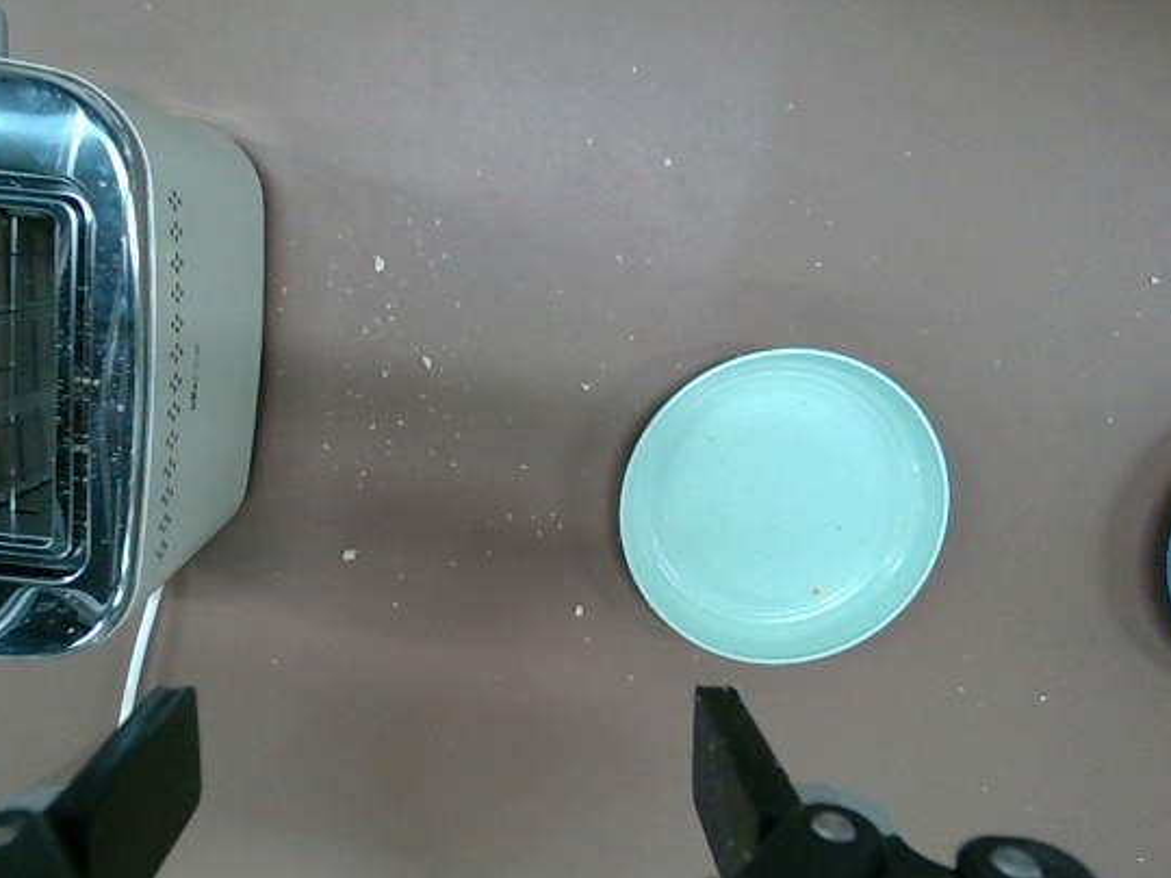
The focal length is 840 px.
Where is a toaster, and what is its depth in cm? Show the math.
Position in the image: (87, 215)
Edge pixels: (32, 63), (32, 655)
Size in pixels = 655 - 63 = 592 px
Actual size ≈ 24.3 cm
Distance = focal length × actual size / size in pixels = 840 × 24.3 / 592 = 34.5 cm
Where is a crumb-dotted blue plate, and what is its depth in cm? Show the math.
Position in the image: (786, 484)
Edge pixels: (621, 506), (948, 506)
Size in pixels = 948 - 621 = 327 px
Actual size ≈ 20.0 cm
Distance = focal length × actual size / size in pixels = 840 × 20.0 / 327 = 51.4 cm
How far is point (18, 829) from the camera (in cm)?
10.5
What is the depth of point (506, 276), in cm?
50.8
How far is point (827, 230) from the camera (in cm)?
50.0
